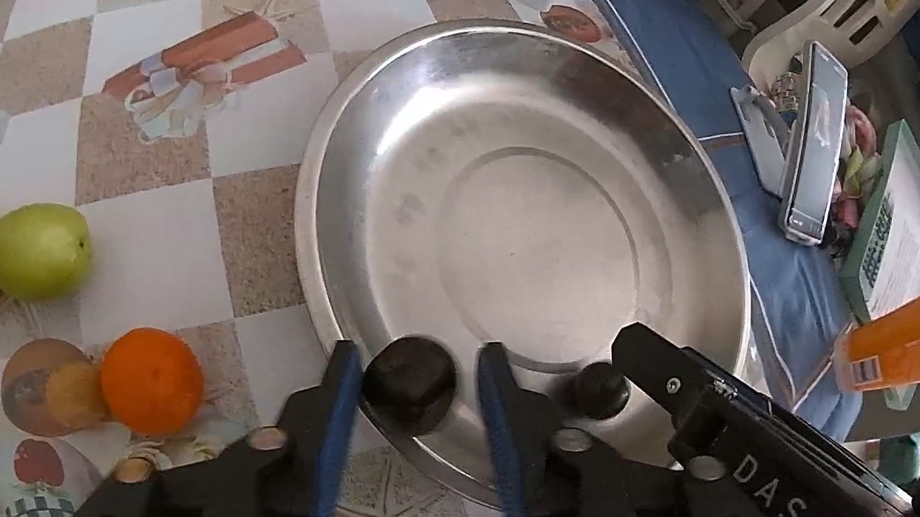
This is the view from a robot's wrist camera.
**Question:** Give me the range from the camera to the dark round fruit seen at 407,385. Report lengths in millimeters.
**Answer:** The dark round fruit seen at 407,385 appears at a camera distance of 108 mm.

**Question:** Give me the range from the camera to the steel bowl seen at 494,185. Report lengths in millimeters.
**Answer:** The steel bowl seen at 494,185 appears at a camera distance of 218 mm.

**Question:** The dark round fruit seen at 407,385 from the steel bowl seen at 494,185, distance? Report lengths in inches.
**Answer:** The dark round fruit seen at 407,385 and the steel bowl seen at 494,185 are 5.2 in apart.

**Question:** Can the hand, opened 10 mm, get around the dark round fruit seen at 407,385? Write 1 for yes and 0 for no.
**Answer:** 0

